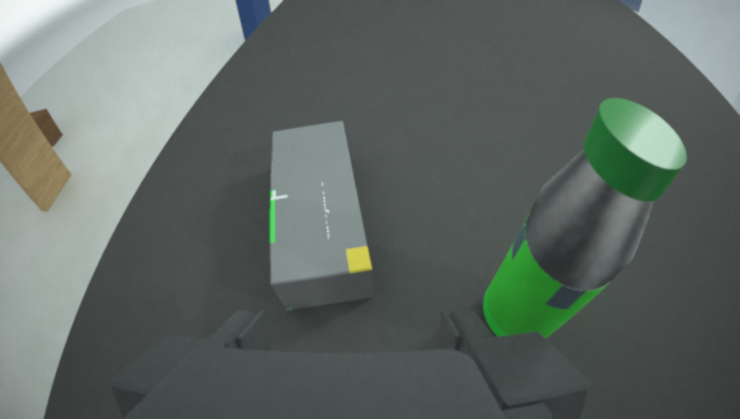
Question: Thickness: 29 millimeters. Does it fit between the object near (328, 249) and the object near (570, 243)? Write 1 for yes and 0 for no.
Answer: 1

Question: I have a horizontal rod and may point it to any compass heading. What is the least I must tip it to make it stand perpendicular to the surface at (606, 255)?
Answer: about 17 deg

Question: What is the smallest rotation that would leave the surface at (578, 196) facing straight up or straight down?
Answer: about 73 deg

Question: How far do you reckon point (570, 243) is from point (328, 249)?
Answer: about 113 millimeters

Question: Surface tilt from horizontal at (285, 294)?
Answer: about 90 deg

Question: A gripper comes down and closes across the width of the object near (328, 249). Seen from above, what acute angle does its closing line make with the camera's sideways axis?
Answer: about 7 deg

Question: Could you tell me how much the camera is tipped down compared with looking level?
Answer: about 52 deg

